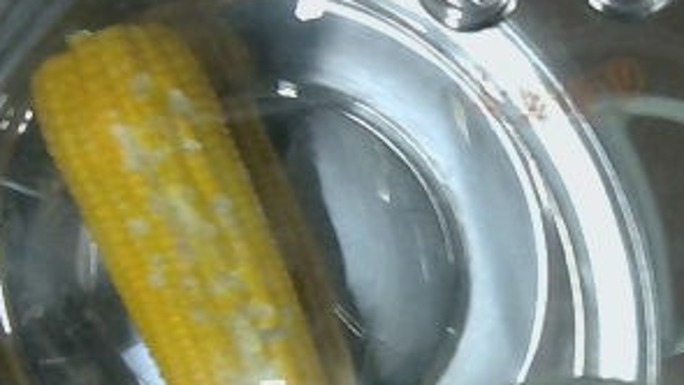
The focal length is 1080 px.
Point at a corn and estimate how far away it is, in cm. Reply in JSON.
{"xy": [128, 107], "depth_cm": 31.0}
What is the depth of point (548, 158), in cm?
27.5
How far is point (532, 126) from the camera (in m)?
0.27
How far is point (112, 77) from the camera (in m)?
0.31
